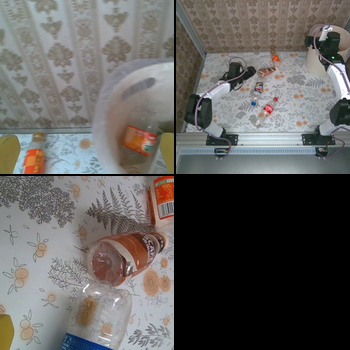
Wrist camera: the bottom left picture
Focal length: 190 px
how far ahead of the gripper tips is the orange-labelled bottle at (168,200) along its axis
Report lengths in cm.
24.8 cm
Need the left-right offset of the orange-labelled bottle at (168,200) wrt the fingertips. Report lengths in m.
0.105 m to the right
